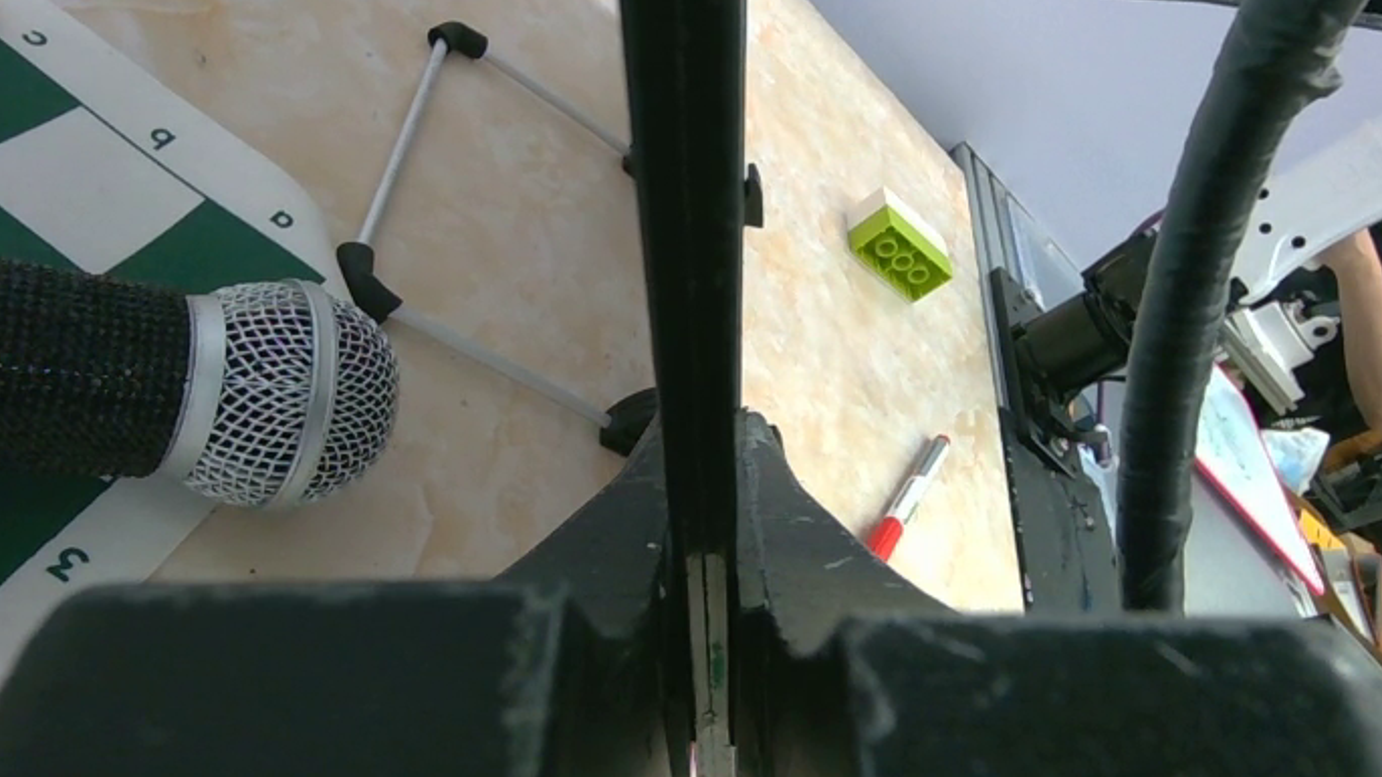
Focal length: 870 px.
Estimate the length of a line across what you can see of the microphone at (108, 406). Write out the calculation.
True span: about 3.7 cm
Edges: (102, 475), (121, 280)
Span in pixels = sqrt((121 - 102)^2 + (475 - 280)^2) = 196 px
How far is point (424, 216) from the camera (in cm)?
29.7
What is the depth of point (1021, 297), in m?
0.720
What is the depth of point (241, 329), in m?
0.175
